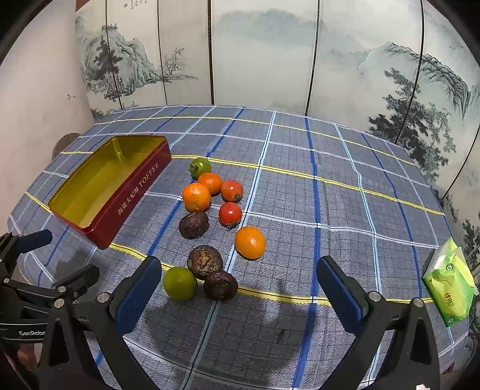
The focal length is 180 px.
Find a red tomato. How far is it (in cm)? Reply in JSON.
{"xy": [230, 211], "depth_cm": 23.3}
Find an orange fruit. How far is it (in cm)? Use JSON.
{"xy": [250, 243], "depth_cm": 20.0}
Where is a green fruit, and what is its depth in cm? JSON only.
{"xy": [179, 279], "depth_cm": 16.4}
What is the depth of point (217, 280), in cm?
17.0
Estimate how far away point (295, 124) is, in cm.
48.1
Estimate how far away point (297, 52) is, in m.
0.591
